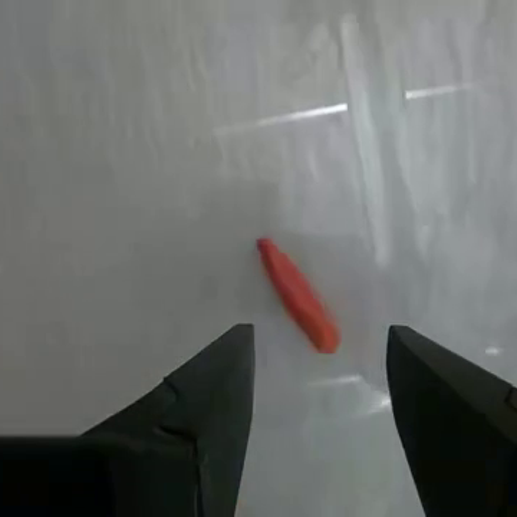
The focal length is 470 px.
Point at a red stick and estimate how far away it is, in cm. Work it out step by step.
Pixel: (296, 293)
Edges: (258, 238), (335, 350)
Apparent size = sqrt((335 - 258)^2 + (350 - 238)^2) = 136 px
Physical size ≈ 5.8 cm
Depth = focal length * physical size / apparent size = 470 * 5.8 / 136 = 20.0 cm
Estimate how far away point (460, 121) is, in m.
0.202
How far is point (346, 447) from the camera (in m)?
0.214
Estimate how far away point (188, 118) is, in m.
0.194
